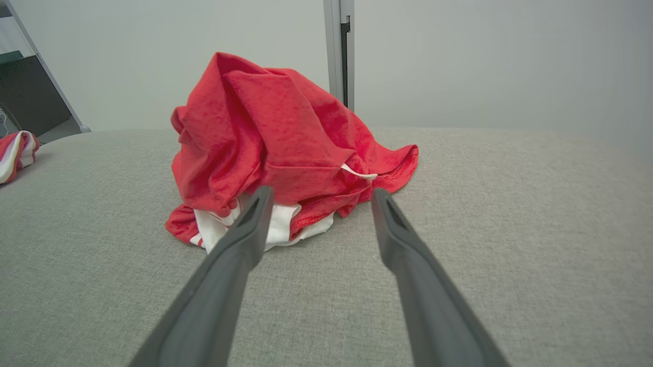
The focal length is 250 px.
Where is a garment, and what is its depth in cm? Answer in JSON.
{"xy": [271, 133], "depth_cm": 16.0}
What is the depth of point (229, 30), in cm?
60.7
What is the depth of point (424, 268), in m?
0.070
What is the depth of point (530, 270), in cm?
17.1
